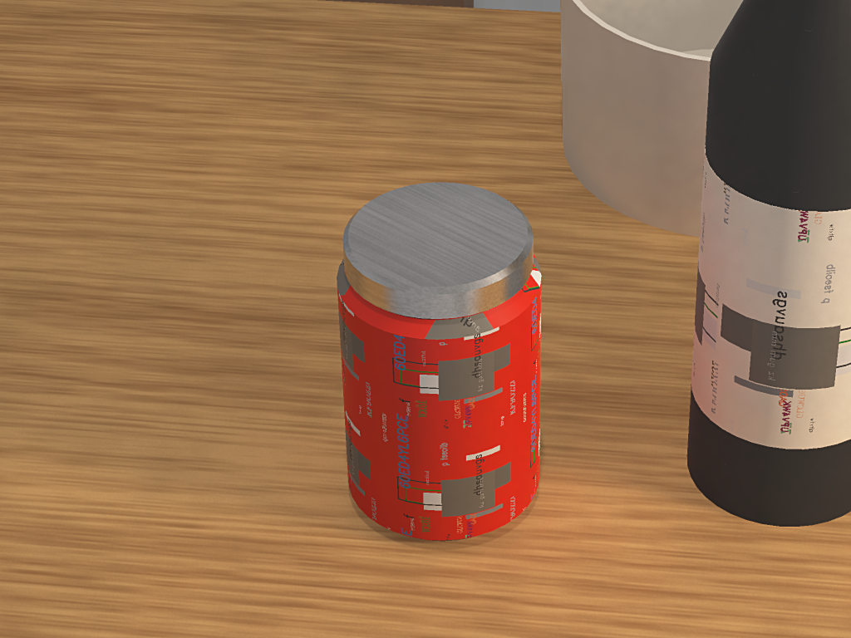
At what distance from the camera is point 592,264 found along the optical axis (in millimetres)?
1066

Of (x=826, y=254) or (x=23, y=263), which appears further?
(x=23, y=263)

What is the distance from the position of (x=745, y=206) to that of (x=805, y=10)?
0.078 metres

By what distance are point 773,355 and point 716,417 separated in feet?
0.151

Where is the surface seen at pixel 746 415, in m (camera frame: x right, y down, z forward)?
(0.122, 0.037, 0.899)

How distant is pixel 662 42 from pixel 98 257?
313mm

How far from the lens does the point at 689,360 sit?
1009 mm

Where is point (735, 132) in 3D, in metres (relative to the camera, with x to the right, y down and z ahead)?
(0.109, -0.066, 0.833)

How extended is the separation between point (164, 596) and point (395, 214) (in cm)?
17.0

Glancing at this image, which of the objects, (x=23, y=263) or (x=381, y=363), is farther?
(x=23, y=263)

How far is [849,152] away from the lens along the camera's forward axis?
32.27 inches

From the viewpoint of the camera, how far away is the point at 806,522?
925 millimetres

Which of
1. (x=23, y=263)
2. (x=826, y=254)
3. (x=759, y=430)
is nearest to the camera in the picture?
(x=826, y=254)

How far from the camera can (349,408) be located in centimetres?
90.5

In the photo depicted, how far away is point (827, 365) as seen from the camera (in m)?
0.877

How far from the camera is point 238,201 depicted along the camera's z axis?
1.112m

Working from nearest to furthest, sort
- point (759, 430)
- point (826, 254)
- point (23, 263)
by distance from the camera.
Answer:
1. point (826, 254)
2. point (759, 430)
3. point (23, 263)

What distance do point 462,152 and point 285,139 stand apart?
8.7 centimetres

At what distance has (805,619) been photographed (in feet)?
2.904

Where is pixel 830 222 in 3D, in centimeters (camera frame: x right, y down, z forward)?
(14.3, -3.4, 83.7)

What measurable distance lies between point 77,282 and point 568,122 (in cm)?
24.2

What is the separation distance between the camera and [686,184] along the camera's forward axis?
3.493 ft
